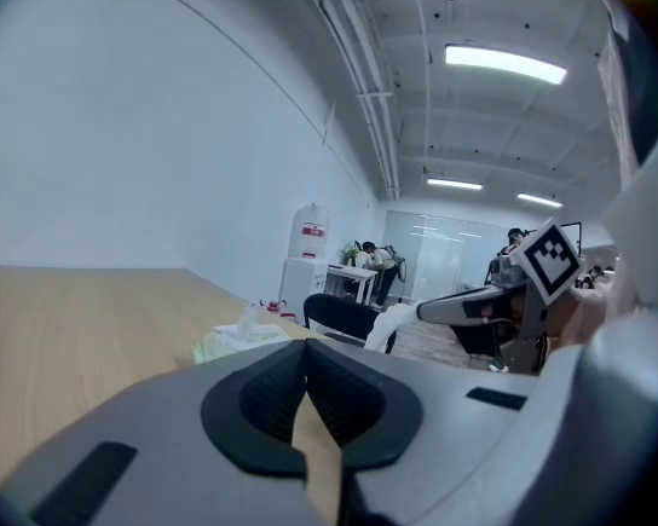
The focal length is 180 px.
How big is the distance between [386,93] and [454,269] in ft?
13.901

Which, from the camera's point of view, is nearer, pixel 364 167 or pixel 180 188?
pixel 180 188

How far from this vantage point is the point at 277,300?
1.511 metres

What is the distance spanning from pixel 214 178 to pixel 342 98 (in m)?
2.212

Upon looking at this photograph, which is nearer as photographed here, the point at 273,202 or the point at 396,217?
the point at 273,202

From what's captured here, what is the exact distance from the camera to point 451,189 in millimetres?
4202

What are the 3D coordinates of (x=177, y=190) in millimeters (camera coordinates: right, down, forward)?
(-677, -327, 618)

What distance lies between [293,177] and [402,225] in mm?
3995

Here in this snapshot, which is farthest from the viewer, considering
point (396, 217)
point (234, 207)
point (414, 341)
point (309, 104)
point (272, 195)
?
point (396, 217)

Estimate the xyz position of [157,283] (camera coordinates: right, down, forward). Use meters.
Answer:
(-0.580, 0.078, 0.465)

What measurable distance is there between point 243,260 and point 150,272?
0.584 meters

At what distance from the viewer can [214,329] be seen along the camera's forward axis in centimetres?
25.5

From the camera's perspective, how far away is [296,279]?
1456 mm

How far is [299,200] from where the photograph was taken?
1.525 m

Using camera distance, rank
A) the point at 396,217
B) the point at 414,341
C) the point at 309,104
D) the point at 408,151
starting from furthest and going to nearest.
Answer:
the point at 396,217 > the point at 408,151 > the point at 414,341 > the point at 309,104

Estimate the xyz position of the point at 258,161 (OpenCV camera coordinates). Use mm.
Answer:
(-443, -656, 1013)

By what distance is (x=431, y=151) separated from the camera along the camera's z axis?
3.469 m

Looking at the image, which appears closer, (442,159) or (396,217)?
(442,159)

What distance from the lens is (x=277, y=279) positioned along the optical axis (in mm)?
1457

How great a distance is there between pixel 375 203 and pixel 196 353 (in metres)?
4.741

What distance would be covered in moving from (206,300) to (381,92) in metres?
2.285

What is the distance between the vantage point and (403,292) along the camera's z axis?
4639mm

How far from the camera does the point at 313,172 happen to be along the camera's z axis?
1.643 meters
